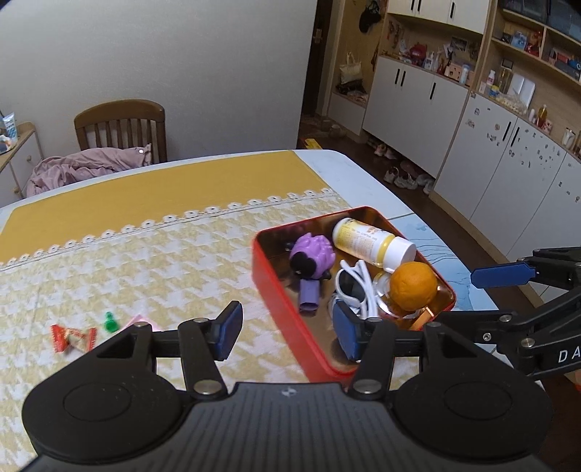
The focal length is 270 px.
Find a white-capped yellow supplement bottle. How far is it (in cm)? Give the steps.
Location: (380, 248)
Edge pixels: (366, 261), (381, 229)
Size in pixels = sqrt((381 - 366)**2 + (261 - 229)**2) = 35 px
Physical size ~ 4.3 cm
Distance from the camera = focal length * physical size / size in pixels = 270 * 4.3 / 35 = 33.2 cm
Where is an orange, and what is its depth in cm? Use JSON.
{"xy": [412, 282], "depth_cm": 25.2}
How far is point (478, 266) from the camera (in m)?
1.499
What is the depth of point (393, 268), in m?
0.300
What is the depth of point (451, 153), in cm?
170.2
